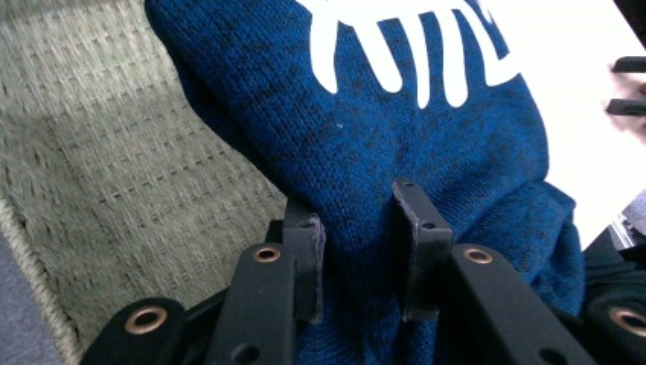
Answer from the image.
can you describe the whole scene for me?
a black gripper is pinching a piece of dark blue knitted fabric with a white design on it. below it on the left is a greenish-beige woven mat, and there's a bright white surface on the right. a bit of greyish floor or carpet shows in the bottom left corner.

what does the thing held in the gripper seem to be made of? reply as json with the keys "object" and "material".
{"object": "blue cloth item", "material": "knitted fabric"}

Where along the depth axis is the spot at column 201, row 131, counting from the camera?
roughly 0.275 metres

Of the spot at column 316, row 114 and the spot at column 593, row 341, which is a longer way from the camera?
the spot at column 316, row 114

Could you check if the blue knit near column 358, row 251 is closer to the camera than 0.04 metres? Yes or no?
no

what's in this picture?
a black two-fingered gripper holding a blue knit item with a white print, over a woven mat and a white surface.

